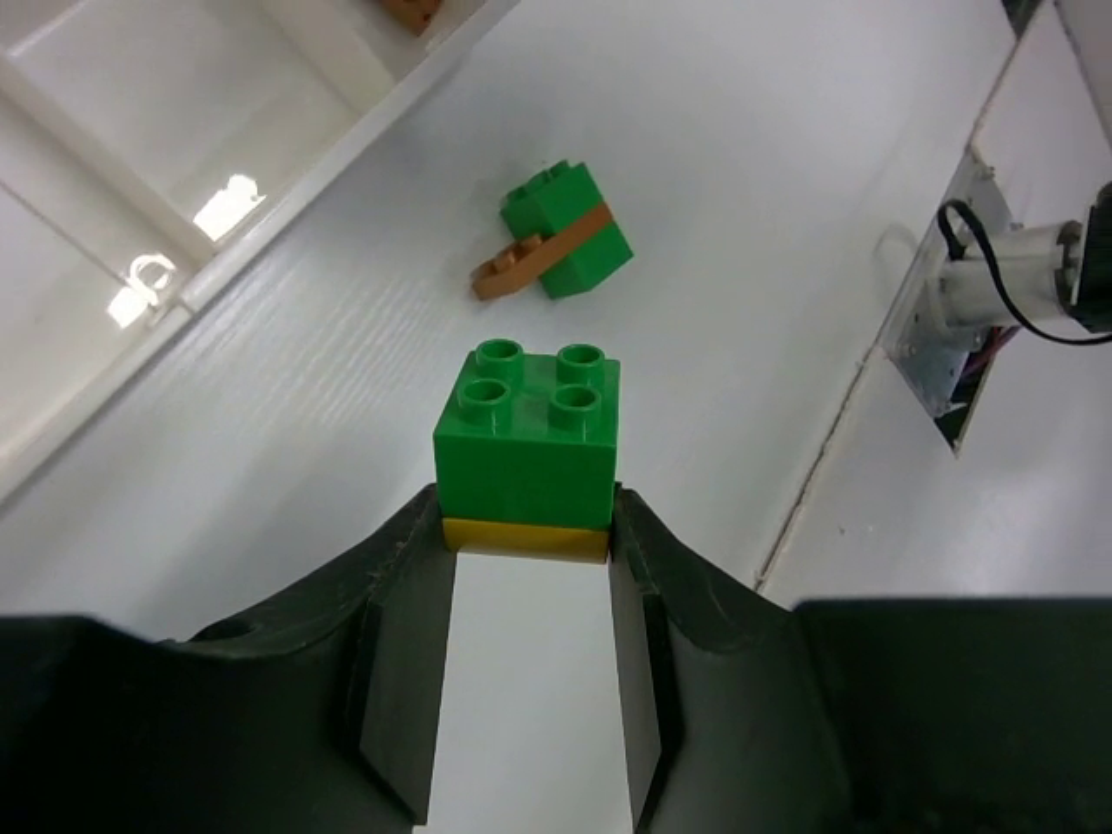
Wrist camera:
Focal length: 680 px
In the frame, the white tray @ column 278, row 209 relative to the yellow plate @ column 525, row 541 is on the left.
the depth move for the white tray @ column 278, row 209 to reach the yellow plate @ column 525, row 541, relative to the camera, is closer
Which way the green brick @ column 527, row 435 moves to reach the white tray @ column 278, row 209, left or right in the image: left.
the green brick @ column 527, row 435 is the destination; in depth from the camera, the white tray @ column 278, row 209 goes closer
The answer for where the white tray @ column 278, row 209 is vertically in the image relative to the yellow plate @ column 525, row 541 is up.
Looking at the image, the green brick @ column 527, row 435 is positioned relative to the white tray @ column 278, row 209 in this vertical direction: down.
